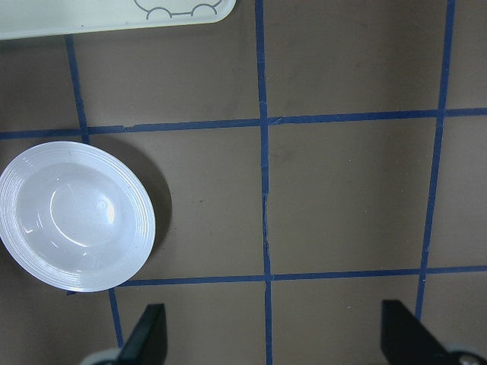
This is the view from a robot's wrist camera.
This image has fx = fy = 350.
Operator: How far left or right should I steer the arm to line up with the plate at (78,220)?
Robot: I'd say 25cm left.
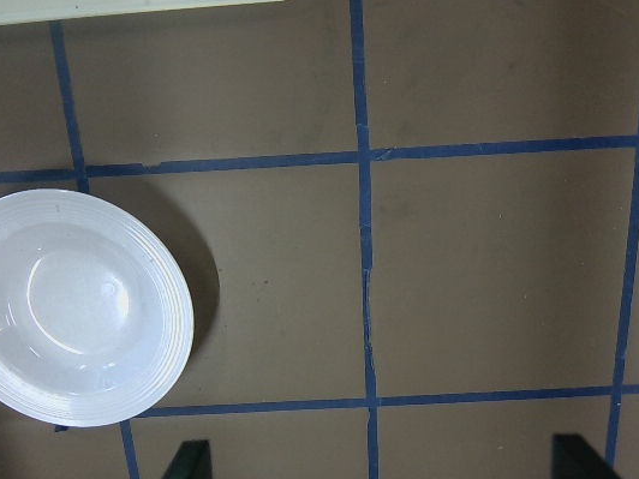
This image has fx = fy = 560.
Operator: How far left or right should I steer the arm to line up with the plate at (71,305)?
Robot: I'd say 25cm left.
